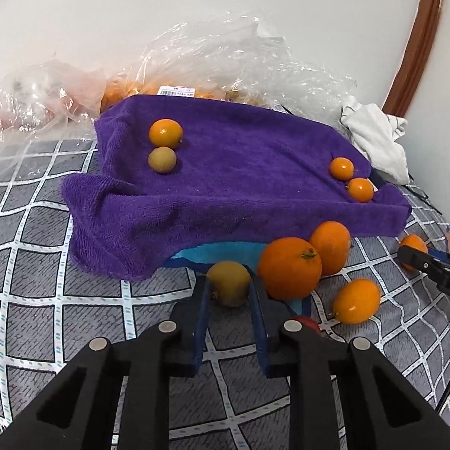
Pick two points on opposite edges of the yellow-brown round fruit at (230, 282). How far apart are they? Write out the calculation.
Physical span ≈ 2.7 cm
Endpoints: (223, 261), (239, 306)
Apparent span = √((239 − 223)² + (306 − 261)²) = 48 px
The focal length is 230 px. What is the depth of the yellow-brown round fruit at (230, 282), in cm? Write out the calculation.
Distance from the camera = focal length × physical span / apparent span = 230 × 2.7 / 48 = 12.9 cm
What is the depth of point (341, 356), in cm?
6.5
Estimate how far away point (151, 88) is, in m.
0.295
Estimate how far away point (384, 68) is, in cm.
43.2
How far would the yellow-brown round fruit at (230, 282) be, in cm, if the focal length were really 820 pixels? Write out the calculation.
Distance from the camera = focal length × physical span / apparent span = 820 × 2.7 / 48 = 46.1 cm
